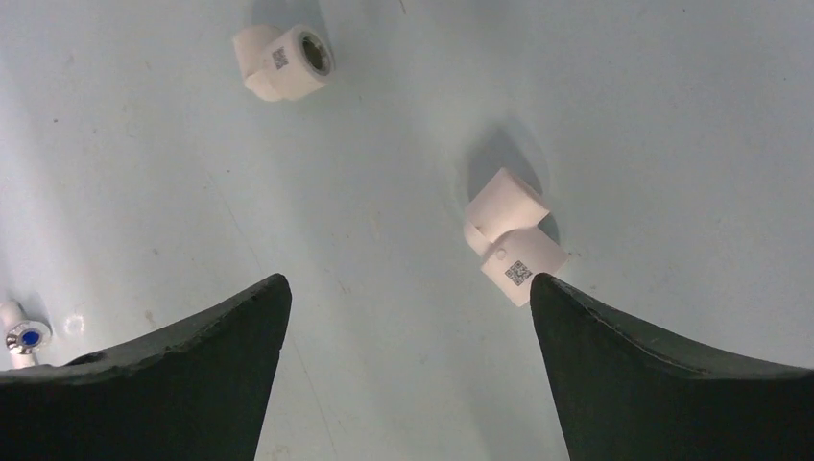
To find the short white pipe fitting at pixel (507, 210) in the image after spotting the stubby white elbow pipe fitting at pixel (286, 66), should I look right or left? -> Right
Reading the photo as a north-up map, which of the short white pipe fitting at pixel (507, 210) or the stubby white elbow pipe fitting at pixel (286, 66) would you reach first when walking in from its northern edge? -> The stubby white elbow pipe fitting
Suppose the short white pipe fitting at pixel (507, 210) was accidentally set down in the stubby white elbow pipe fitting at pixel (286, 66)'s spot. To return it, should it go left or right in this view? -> Right
